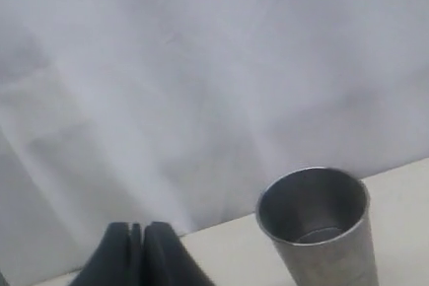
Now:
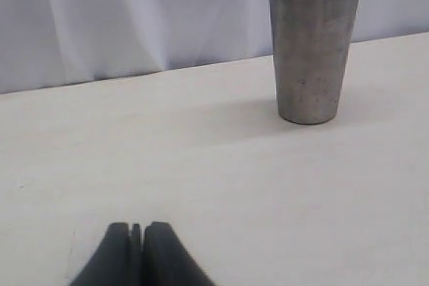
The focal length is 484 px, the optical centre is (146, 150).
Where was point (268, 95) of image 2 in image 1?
hidden
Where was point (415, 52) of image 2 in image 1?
out of view
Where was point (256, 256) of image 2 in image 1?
out of view
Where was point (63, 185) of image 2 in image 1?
out of view
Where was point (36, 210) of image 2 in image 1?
out of view
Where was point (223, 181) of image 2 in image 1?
out of view
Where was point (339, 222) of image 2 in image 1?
out of view
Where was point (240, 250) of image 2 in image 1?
out of view
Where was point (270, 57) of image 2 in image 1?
hidden
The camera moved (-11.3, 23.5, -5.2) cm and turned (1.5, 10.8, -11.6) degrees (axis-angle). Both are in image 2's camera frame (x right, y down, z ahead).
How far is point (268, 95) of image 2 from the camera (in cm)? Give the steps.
Same point in image 1: hidden, so can't triangulate
Depth by eye: about 58.2 cm
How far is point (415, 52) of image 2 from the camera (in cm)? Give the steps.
Same point in image 1: out of view, so can't triangulate
Depth by eye: about 62.3 cm
